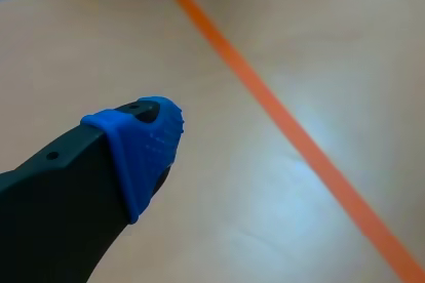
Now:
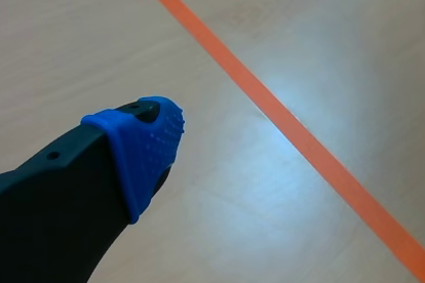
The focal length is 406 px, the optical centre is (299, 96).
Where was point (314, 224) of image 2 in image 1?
[344, 271]
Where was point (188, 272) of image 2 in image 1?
out of view
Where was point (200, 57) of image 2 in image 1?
[239, 94]
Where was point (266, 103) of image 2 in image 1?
[301, 143]
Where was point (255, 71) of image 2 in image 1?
[291, 111]
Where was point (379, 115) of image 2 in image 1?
[412, 164]
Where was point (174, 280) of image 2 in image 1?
out of view
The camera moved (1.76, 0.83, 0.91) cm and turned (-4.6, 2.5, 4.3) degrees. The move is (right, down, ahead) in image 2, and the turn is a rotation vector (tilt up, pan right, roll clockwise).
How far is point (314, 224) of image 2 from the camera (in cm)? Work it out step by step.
In image 1: (344, 271)
Lens distortion: small
With the camera's turn undone = (344, 271) rotated by (4.6, -2.5, -4.3) degrees = (336, 230)
Parallax in x = 336 - 314 = 22 px
Pixels from centre = 336 - 299 = 37 px
Depth = (focal length * move right - pixels from centre * move ahead) / parallax = (406 * 1.76 - 37 * 0.91) / 22 = (714.56 - 33.67) / 22 = 680.89 / 22 = 30.9 cm
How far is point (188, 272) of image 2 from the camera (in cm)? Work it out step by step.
In image 1: out of view, so can't triangulate
Estimated depth ≈ 28.3 cm
